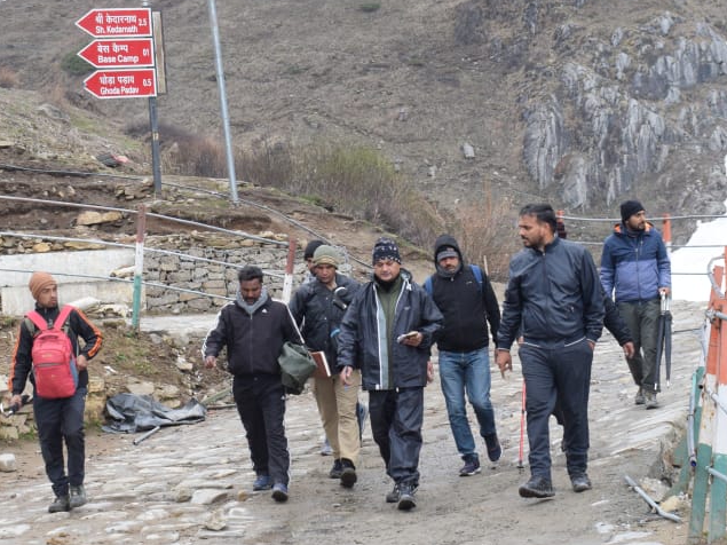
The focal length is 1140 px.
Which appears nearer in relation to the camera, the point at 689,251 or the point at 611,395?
the point at 611,395

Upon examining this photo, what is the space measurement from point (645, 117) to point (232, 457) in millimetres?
42600

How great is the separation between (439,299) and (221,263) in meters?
9.84

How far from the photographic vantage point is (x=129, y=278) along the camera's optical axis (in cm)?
1591

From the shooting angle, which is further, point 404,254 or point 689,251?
point 689,251

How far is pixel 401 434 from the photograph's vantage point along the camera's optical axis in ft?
23.9

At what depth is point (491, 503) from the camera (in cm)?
711

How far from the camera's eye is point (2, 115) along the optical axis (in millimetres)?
26660

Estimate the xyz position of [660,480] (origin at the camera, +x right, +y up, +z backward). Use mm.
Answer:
(1833, -1285, -7109)

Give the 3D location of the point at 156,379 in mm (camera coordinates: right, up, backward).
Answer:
(-2328, -1202, -12705)

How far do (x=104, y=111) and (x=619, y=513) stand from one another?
1711 inches

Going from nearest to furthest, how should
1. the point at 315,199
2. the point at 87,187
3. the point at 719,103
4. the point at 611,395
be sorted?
the point at 611,395
the point at 87,187
the point at 315,199
the point at 719,103

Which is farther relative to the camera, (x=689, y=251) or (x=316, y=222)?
(x=689, y=251)

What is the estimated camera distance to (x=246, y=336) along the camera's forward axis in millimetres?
7870

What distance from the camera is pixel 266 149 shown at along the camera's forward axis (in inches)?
1278

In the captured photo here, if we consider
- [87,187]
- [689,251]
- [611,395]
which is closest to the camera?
[611,395]

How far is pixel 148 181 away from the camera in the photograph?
2080cm

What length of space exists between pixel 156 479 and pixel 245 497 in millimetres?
1236

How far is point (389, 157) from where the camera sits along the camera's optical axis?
151 ft

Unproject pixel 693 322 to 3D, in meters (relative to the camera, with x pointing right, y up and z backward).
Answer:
(4.59, -0.69, -15.98)

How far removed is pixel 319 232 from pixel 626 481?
49.0 ft

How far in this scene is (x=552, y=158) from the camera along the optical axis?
4823 cm

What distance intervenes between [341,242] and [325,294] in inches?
543
